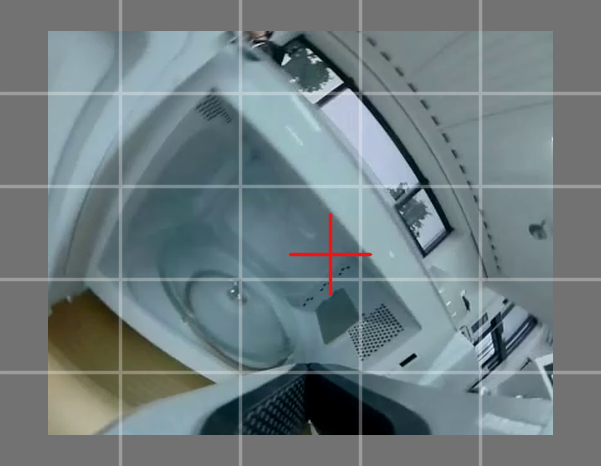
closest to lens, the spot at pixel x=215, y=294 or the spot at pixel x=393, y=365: spot at pixel x=393, y=365
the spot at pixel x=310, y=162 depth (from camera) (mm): 123
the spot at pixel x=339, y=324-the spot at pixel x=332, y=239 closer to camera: spot at pixel x=339, y=324
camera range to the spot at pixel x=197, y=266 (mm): 256
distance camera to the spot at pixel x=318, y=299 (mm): 367
